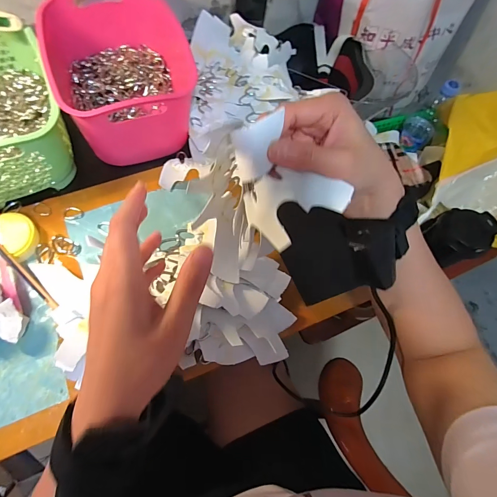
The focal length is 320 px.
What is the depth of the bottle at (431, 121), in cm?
72.2
